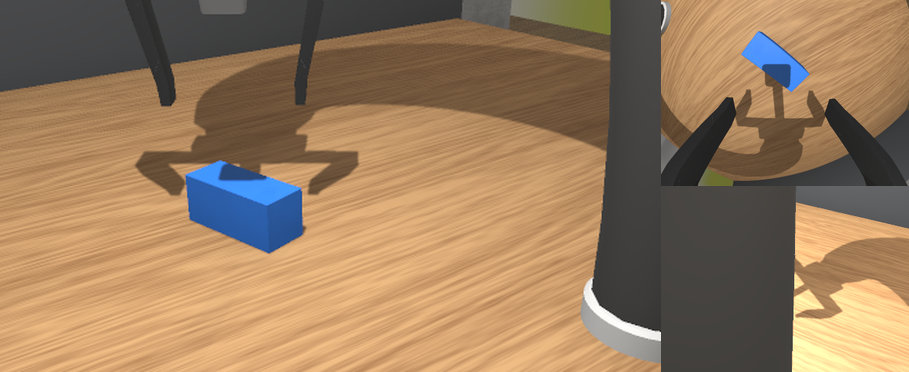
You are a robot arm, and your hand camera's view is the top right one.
what is distance of the box at pixel 775,61 to the camera
Answer in a sentence.
The depth is 0.153 m.
What depth does the camera see the surface at 726,164 at? Tell me briefly.
About 0.434 m from the camera.
At what distance from the camera does the surface at 744,101 appear? Tell me briefly.
About 0.238 m.
Say how far the box at pixel 775,61 is from the surface at 726,164. Tell me briefly.
roughly 0.592 m
From the camera's point of view, which is nearer: the surface at 772,93 or the surface at 726,35? Tell me briefly.
The surface at 726,35.
What is the distance between the surface at 733,43 and the surface at 784,136, measured point to point? Tell me briefly.
Around 0.281 m, point to point.
The surface at 784,136 — depth? Answer in a sentence.
It's roughly 0.311 m from the lens.
How far do you reckon the surface at 726,35 is from the surface at 744,101? Answer in a sentence.
My estimate is 0.150 m.
